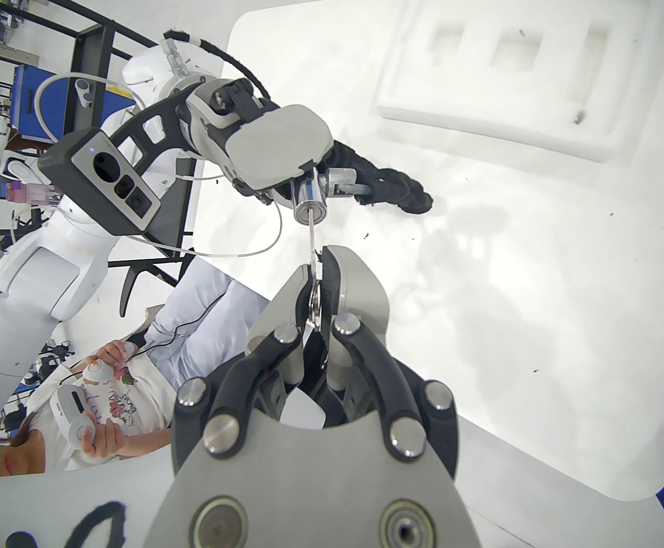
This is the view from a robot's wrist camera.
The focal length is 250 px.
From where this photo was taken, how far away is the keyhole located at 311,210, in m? approximately 0.145 meters
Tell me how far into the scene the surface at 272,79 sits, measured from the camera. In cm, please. approximately 50.6 centimeters
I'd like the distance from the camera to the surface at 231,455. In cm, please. approximately 5.3 centimeters
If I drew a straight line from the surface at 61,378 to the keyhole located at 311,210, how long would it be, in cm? approximately 100.9 centimeters
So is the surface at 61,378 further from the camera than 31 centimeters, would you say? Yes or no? yes
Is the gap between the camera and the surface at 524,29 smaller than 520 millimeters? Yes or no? yes
